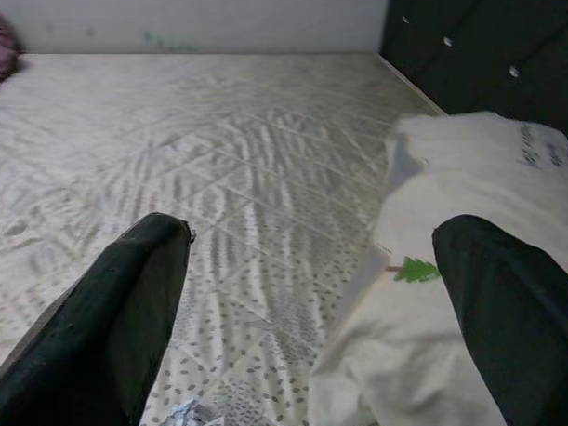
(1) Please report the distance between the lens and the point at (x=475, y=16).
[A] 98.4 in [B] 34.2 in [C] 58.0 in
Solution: B
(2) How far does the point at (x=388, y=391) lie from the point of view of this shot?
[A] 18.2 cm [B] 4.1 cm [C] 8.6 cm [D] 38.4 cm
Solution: D
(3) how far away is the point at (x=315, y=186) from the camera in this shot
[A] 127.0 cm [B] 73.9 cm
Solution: B
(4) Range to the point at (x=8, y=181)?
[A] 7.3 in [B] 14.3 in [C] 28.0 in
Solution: C
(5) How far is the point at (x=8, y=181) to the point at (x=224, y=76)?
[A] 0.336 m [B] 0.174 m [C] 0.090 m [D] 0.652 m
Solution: D
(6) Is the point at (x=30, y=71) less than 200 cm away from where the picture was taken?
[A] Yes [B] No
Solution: A
